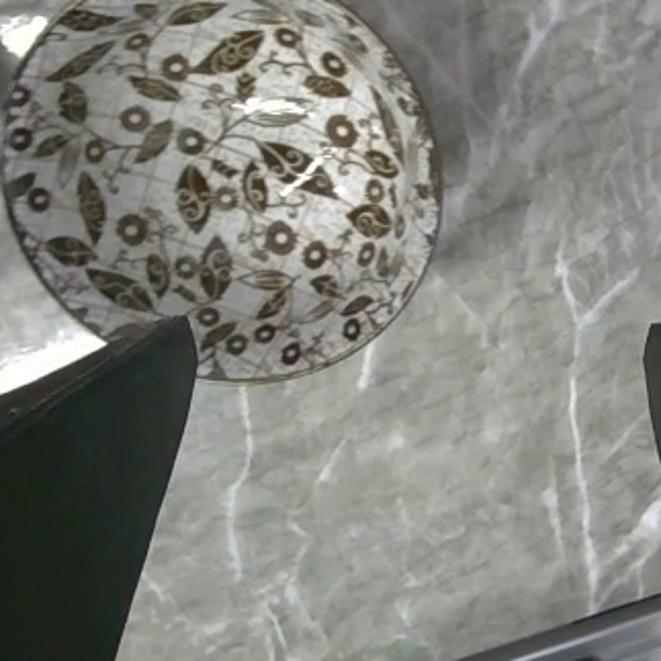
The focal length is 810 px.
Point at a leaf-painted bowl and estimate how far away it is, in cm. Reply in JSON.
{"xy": [219, 152], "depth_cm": 25.9}
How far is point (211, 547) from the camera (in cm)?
32.4
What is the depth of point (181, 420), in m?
0.144
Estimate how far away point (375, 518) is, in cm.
32.1
